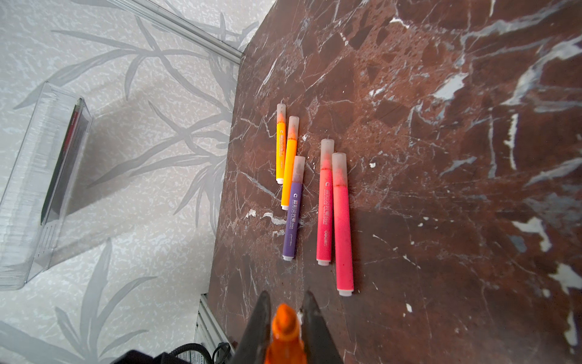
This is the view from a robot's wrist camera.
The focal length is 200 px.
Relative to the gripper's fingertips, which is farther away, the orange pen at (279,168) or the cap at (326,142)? orange pen
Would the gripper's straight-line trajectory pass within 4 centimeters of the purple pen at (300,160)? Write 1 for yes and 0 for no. 1
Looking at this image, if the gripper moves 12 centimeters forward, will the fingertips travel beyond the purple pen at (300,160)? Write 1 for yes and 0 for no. 0
